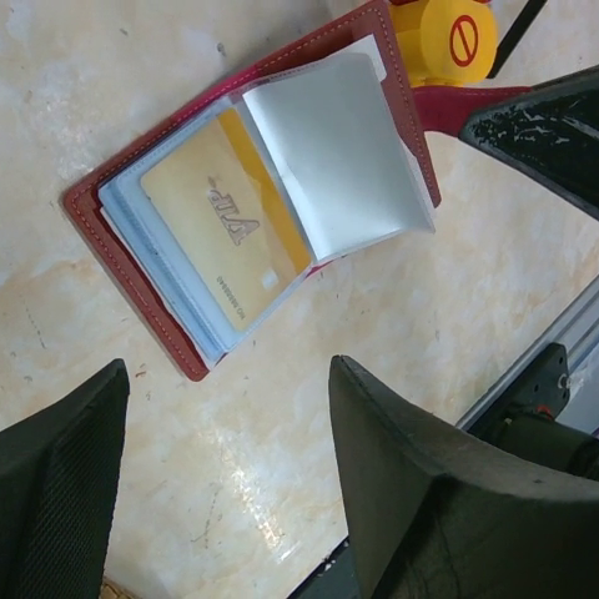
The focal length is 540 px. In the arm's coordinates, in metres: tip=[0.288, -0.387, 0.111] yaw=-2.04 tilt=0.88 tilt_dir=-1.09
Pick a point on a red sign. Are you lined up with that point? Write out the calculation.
Red sign: pixel (463, 28)
Where the gripper would land, going straight down: (103, 310)
Gap right in the image ≈ 0.176 m
Gap up in the image ≈ 0.130 m
Image right, in the arm's axes = (cos(yaw), sin(yaw)) = (cos(-2.04), sin(-2.04)) = (-0.452, -0.892)
Image up, in the arm's axes = (-sin(yaw), cos(yaw)) = (0.892, -0.452)
Move = gap right × image right + gap up × image up = 0.176 × (-0.452, -0.892) + 0.130 × (0.892, -0.452) = (0.036, -0.216) m
Target = tip + move = (0.288, -0.387) + (0.036, -0.216) = (0.324, -0.603) m
Length of the move = √(0.036² + (-0.216)²) = 0.219 m
Lined up (within 0.02 m)? 0.219 ≥ 0.02, so no
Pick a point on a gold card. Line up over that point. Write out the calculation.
Gold card: pixel (210, 187)
Where the gripper would land, going straight down: (103, 310)
Gap right in the image ≈ 0.043 m
Gap up in the image ≈ 0.050 m
Image right, in the arm's axes = (cos(yaw), sin(yaw)) = (cos(-2.04), sin(-2.04)) = (-0.452, -0.892)
Image up, in the arm's axes = (-sin(yaw), cos(yaw)) = (0.892, -0.452)
Move = gap right × image right + gap up × image up = 0.043 × (-0.452, -0.892) + 0.050 × (0.892, -0.452) = (0.025, -0.061) m
Target = tip + move = (0.288, -0.387) + (0.025, -0.061) = (0.313, -0.448) m
Length of the move = √(0.025² + (-0.061)²) = 0.066 m
Lined up before the move (within 0.02 m)? 0.066 ≥ 0.02, so no
